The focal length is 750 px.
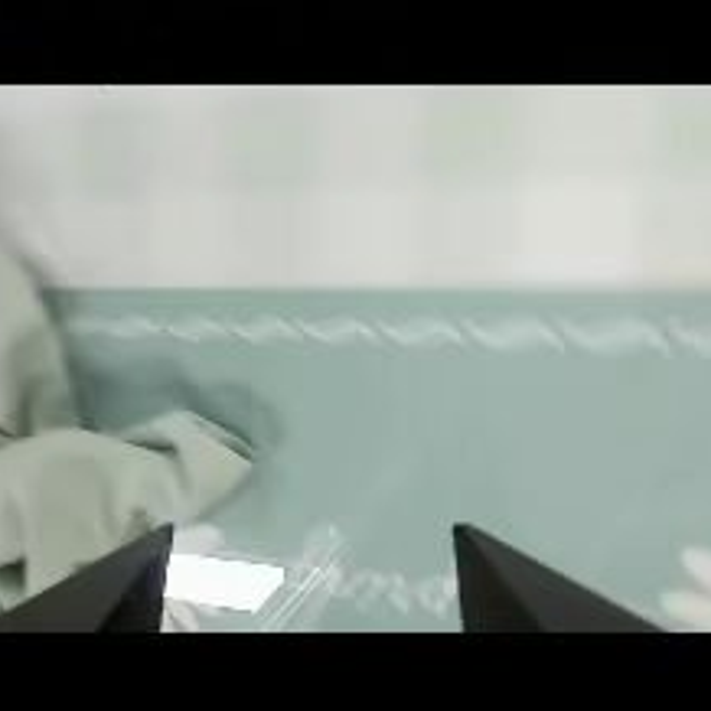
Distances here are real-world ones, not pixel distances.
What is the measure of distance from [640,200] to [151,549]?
203 mm

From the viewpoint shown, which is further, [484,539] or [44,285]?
[44,285]

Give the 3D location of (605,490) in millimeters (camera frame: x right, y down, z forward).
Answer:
(99, 54, 301)

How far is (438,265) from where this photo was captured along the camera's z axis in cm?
30.2

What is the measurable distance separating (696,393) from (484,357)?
77 mm

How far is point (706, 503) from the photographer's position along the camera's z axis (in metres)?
0.288

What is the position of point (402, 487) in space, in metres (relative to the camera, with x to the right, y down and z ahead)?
(0.021, 0.059, 0.333)

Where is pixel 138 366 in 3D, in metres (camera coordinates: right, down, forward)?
(-0.108, 0.006, 0.367)

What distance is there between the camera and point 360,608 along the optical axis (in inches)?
14.13

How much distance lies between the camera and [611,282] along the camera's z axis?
28.0 centimetres

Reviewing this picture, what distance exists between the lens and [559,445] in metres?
0.303

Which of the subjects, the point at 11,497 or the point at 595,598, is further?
the point at 11,497

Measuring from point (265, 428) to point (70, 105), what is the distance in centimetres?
17.3

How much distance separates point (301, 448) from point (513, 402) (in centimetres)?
10.1

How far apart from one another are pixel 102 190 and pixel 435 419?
187 mm

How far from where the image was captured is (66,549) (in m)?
0.343

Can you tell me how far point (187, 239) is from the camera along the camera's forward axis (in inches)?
13.35

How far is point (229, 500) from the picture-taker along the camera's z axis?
368 mm

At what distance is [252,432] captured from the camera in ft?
1.161

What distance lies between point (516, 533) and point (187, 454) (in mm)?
152

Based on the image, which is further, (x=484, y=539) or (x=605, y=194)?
(x=605, y=194)
